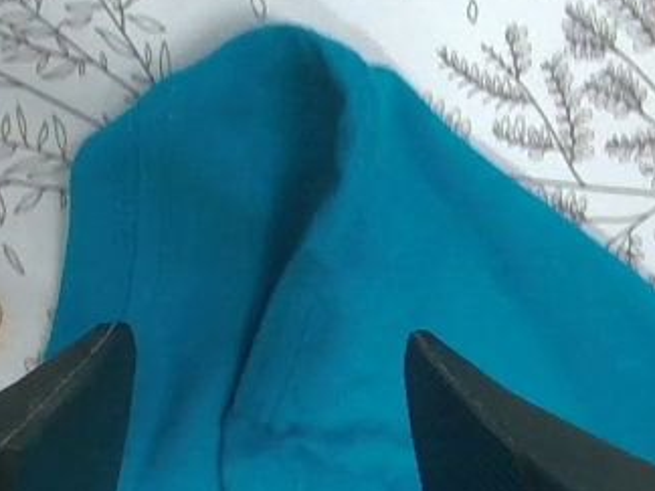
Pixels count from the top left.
**Distance from the point at <269, 239> to the point at <647, 393>? (in millimetres) A rough figure will do. Digits only.**
116

**i need the depth for the point at <263, 463>
(in millimetres) A rough figure will do. Digits only.**
192

**What distance is there between the point at <508, 25> and the point at <96, 3>? (in millimetres) A rough figure will do. Digits only.**
89

**What is the distance between the point at <330, 162> and the point at <263, 463>, measured point to point? (in millimetres) A rough figure will do. Digits only.**
77

